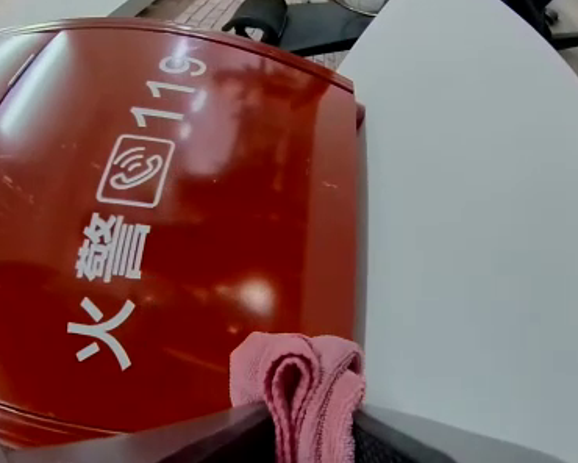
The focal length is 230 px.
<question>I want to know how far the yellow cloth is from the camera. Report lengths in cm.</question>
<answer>Can't see any yellow cloth.</answer>
<question>How far is it from the spot at pixel (200, 154) over to the pink cloth seen at (303, 415)? Report lengths in cm.</question>
<answer>14.9 cm.</answer>
